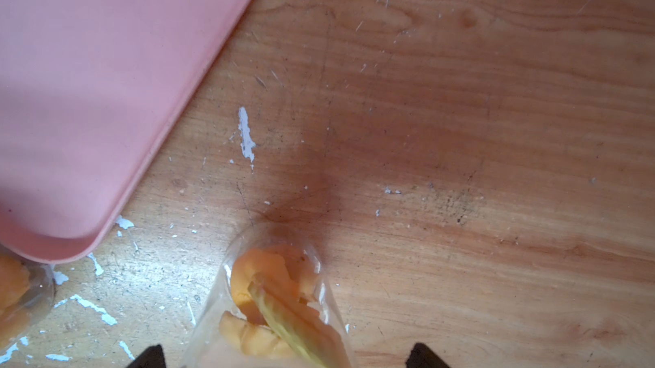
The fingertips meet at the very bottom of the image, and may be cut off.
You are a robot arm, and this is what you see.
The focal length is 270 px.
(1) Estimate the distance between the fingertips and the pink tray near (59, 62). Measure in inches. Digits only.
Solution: 7.0
